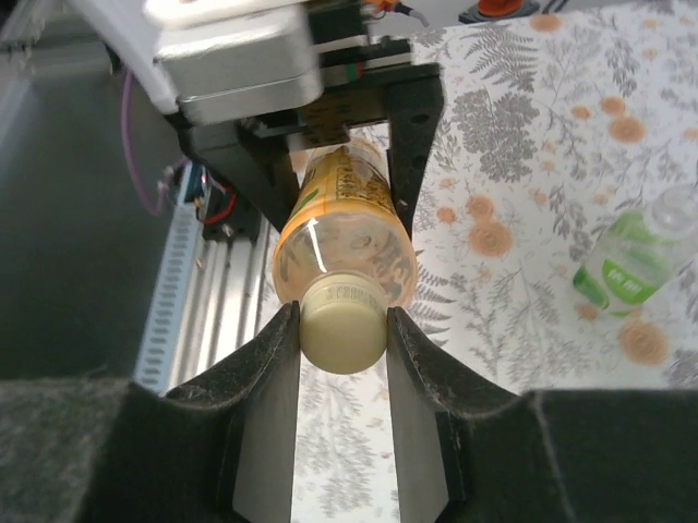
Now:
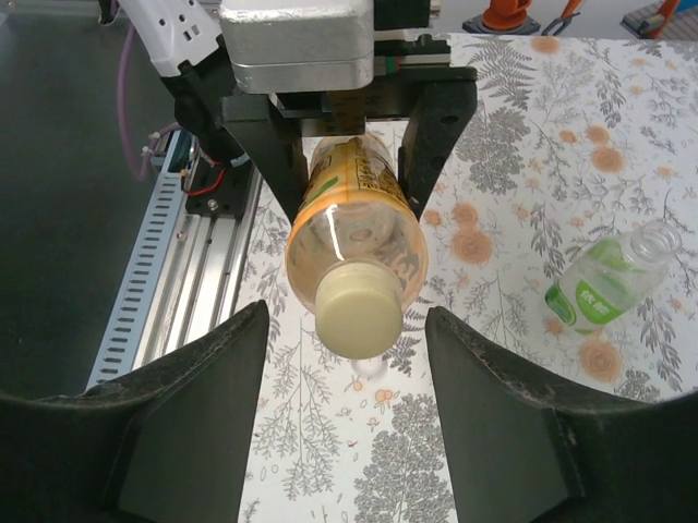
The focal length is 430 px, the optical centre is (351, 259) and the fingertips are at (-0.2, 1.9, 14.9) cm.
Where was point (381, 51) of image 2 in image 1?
[338, 61]
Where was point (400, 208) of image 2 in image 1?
[381, 214]
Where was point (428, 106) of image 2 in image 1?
[396, 108]
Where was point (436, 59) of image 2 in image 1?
[398, 59]
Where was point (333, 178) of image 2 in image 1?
[314, 191]
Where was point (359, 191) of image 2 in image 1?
[336, 201]
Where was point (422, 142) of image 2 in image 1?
[399, 144]
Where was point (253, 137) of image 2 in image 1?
[228, 162]
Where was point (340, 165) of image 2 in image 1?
[322, 176]
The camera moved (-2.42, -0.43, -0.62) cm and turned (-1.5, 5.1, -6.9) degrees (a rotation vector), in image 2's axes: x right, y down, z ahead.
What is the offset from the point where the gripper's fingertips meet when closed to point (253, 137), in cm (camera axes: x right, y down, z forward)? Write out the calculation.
In image 1: (228, 162)
Lens distortion: small
Corrected for the turn = (228, 162) rotated by (1.5, -5.1, 6.9) degrees = (198, 130)
Parallax in x = 198 - 253 = -55 px
Pixels from centre = 198 - 351 = -153 px
Depth = (focal length * move right - pixels from centre * move ahead) / parallax = (430 * (-2.42) - (-153) * (-0.62)) / (-55) = (-1040.6 - 94.86) / (-55) = -1135.46 / (-55) = 20.6 cm
Right of the camera = (x - centre x) * depth / focal length = (253 - 351) * 20.6 / 430 = -4.7 cm
Down from the camera = (y - centre y) * depth / focal length = (137 - 259) * 20.6 / 430 = -5.8 cm
Offset = (right, down, depth) - fingertips = (-4.7, -5.8, 20.6) - (-0.2, 1.9, 14.9) = (-4.5, -7.7, 5.7) cm
Between the fingers? no
